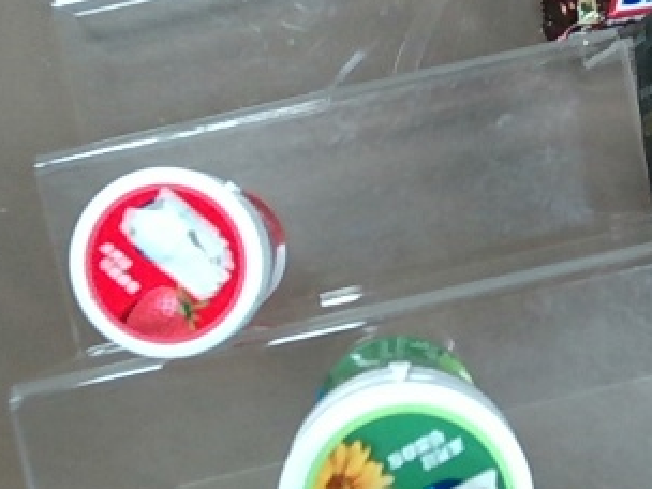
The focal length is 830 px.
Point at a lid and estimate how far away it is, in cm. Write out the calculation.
Position in the image: (170, 254)
Endpoints: (69, 262), (273, 262)
Size in pixels = 273 − 69 = 204 px
Actual size ≈ 5.7 cm
Depth = focal length × actual size ÷ size in pixels = 830 × 5.7 ÷ 204 = 23.2 cm
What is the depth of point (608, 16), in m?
0.37
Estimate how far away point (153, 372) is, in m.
0.26
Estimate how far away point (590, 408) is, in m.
0.26
